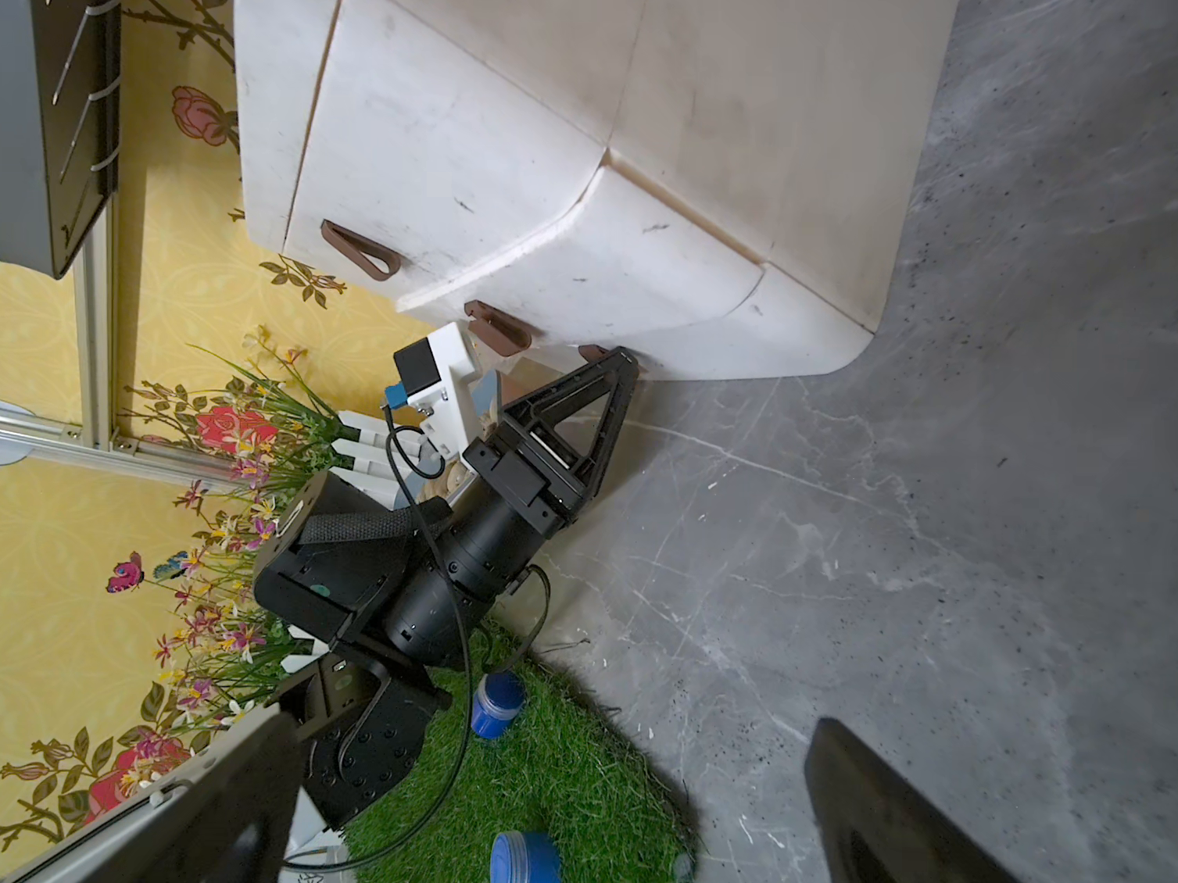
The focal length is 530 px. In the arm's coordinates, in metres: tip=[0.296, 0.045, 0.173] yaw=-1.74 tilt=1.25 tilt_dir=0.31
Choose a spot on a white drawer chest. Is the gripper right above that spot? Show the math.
White drawer chest: at (589, 134)
Where the gripper would land: (949, 762)
Gap right in the image ≈ 0.023 m, ignoring height (the point only appears left of the landing spot because of the viewpoint)
Gap up in the image ≈ 0.145 m
Image right, in the arm's axes = (cos(yaw), sin(yaw)) = (cos(-1.74), sin(-1.74)) = (-0.168, -0.986)
Image up, in the arm's axes = (-sin(yaw), cos(yaw)) = (0.986, -0.168)
Move = gap right * image right + gap up * image up = 0.023 * (-0.168, -0.986) + 0.145 * (0.986, -0.168) = (0.139, -0.047) m
Goal = tip + move = (0.296, 0.045) + (0.139, -0.047) = (0.435, -0.002) m
Distance to move = sqrt(0.139^2 + (-0.047)^2) = 0.147 m
Lined up (within 0.02 m)? 0.147 >= 0.02, so no
